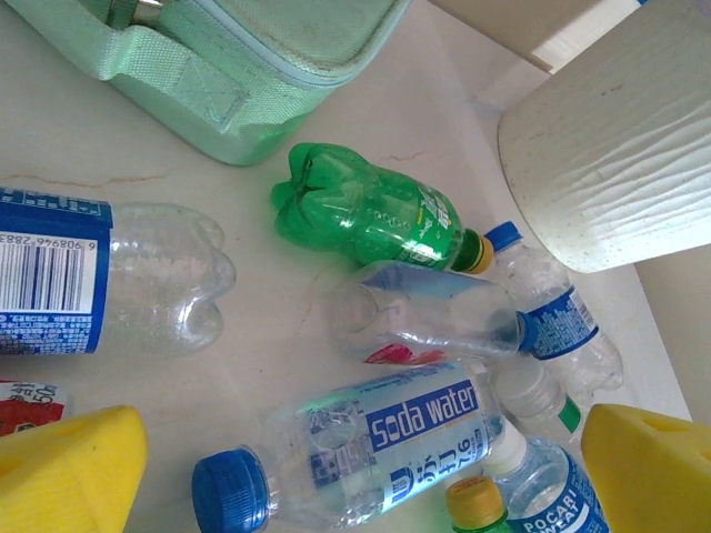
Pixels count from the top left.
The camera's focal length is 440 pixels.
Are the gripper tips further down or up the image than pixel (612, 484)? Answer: Up.
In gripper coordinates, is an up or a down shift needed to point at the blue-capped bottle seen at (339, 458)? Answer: Down.
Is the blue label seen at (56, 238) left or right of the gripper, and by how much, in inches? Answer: Left by 3.8 in.
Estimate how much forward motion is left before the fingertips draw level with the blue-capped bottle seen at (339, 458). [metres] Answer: 0.057 m.
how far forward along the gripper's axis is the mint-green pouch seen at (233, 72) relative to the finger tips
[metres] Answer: 0.146 m.
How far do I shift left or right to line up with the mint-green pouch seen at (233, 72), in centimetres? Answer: Left by 5.8 cm.
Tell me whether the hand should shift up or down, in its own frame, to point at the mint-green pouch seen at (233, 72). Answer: Up.
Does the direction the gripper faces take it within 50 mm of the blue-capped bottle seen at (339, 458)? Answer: No.
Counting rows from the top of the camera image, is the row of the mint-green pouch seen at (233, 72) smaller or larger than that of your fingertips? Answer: Smaller.
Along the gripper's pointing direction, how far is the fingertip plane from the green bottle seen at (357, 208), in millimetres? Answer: 157 mm.
